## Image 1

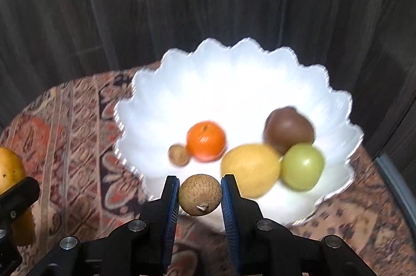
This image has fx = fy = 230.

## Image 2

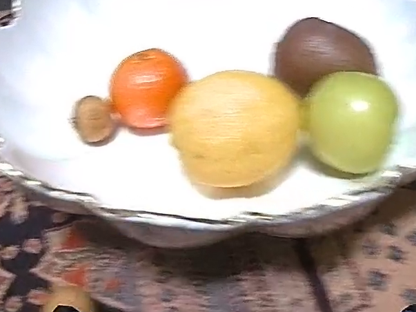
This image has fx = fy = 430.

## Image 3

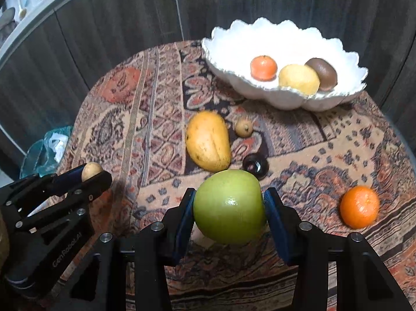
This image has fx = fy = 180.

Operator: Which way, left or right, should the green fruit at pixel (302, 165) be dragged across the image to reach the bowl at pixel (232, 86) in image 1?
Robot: Left
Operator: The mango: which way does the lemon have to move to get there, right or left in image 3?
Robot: Left
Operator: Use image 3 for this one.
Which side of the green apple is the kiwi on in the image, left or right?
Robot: Right
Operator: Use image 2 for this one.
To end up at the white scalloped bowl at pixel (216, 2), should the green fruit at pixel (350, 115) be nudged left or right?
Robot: Left
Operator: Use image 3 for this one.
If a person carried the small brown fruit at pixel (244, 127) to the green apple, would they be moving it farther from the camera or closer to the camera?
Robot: Closer
